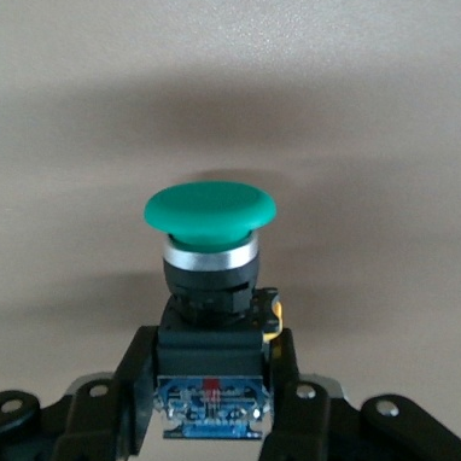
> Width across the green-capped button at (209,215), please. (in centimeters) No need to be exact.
Around 4 centimeters across.
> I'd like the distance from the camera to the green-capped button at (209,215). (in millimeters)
I'd estimate 129 millimeters.
